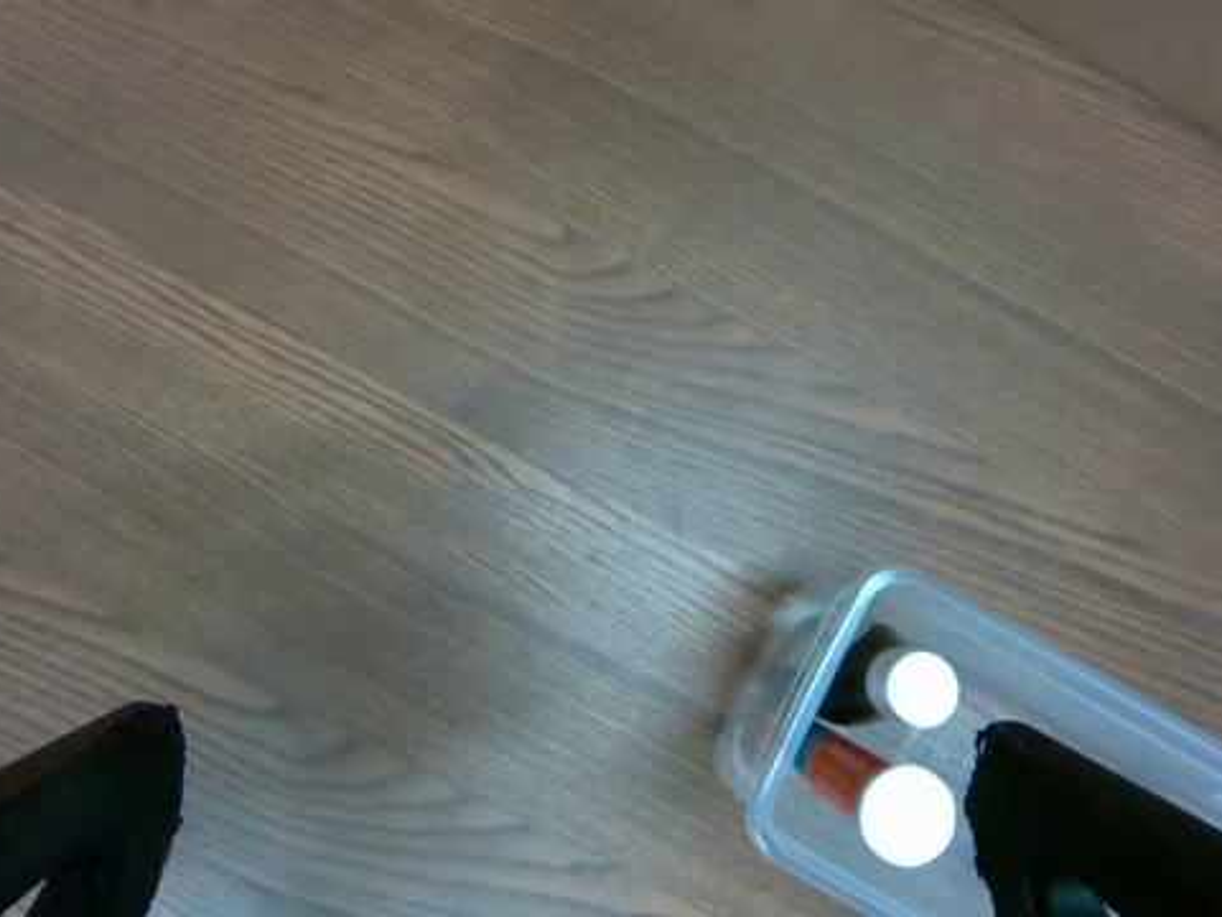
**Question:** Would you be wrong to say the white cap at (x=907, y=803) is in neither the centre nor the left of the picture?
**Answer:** no

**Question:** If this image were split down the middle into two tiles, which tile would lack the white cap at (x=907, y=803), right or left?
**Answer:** left

